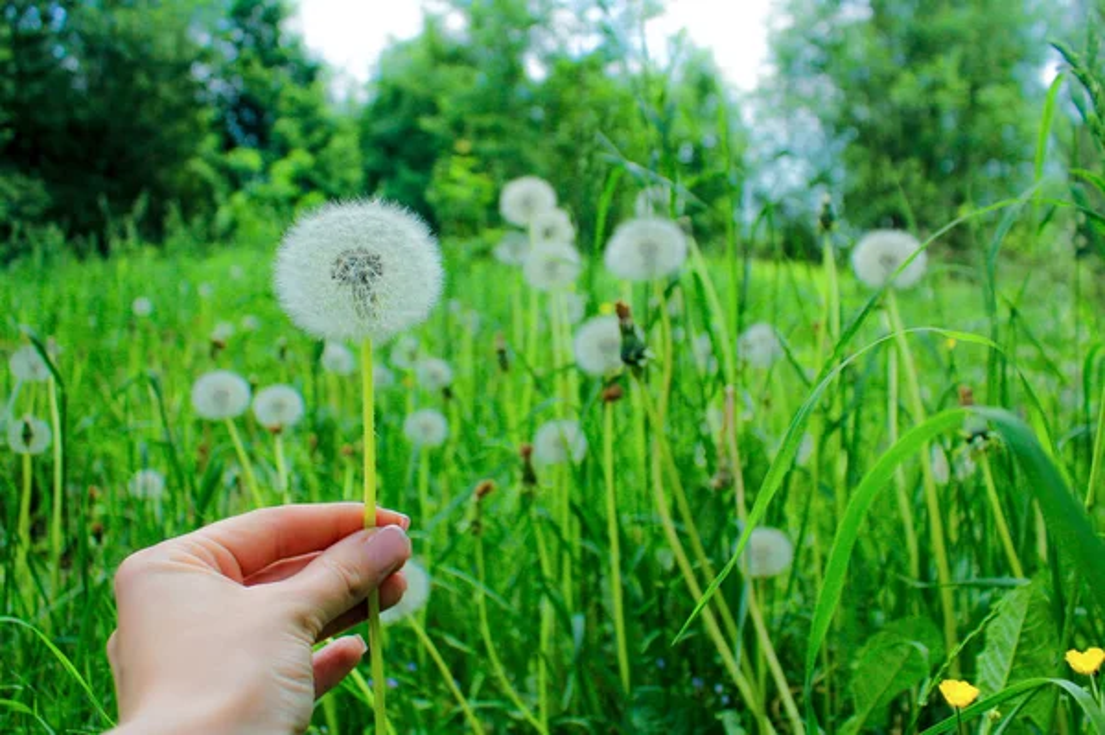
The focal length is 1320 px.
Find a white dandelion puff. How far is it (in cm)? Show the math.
Position in the image: (358, 271)
Edges: (275, 277), (441, 266)
Size in pixels = √((441 − 275)² + (277 − 266)²) = 166 px
Actual size ≈ 5.5 cm
Depth = focal length × actual size / size in pixels = 1320 × 5.5 / 166 = 43.7 cm
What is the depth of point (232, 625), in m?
0.403
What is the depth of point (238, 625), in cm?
40.4
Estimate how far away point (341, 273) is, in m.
0.434
